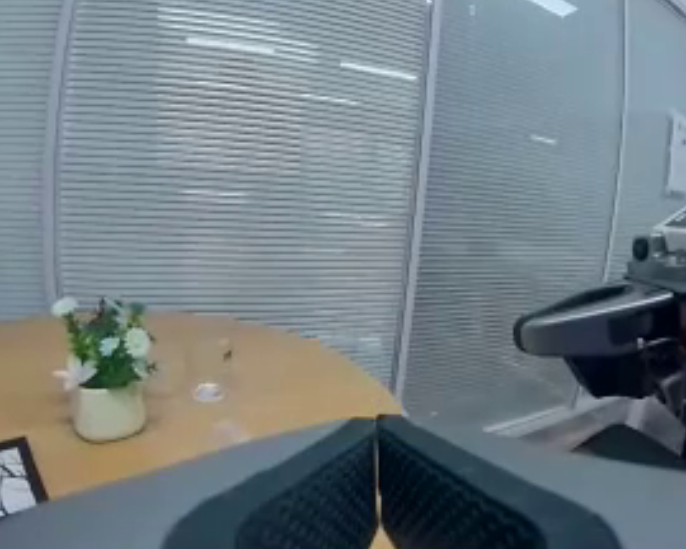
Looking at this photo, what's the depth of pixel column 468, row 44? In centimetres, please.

113.1 cm

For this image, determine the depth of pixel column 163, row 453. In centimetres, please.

48.4 cm

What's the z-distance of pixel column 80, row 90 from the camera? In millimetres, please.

847 mm

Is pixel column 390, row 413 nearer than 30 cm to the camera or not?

no

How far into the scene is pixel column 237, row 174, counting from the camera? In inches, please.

40.6 in

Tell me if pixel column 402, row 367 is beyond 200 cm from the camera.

no

